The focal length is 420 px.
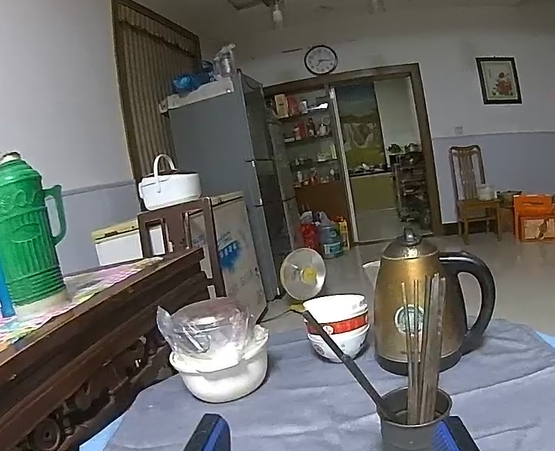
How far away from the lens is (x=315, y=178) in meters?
4.983

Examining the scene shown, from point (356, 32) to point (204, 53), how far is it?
173.0 centimetres

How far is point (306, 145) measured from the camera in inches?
197.37

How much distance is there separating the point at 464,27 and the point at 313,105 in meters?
2.053

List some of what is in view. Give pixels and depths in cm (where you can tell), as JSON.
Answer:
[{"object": "black-handled utensil", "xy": [345, 359]}, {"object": "plastic bag", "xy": [222, 359], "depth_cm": 64.9}, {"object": "brass kettle", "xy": [420, 304]}, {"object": "dark grey utensil holder", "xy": [415, 441], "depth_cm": 36.2}]

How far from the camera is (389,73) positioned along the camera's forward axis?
14.950 feet

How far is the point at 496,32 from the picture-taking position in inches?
162.15

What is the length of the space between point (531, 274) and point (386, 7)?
131.19 inches

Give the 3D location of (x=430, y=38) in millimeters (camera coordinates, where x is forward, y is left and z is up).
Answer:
(4349, -1666, 2260)

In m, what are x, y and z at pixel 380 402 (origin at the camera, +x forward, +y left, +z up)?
(0.410, -0.109, -0.188)

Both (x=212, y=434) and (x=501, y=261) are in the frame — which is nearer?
(x=212, y=434)

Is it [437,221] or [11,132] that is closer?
[11,132]

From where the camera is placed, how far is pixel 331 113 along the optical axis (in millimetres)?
4916

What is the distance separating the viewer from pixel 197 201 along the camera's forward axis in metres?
1.886

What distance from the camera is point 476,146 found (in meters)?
4.383

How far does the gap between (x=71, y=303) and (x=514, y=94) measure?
16.209 ft

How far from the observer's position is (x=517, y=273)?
9.267 feet
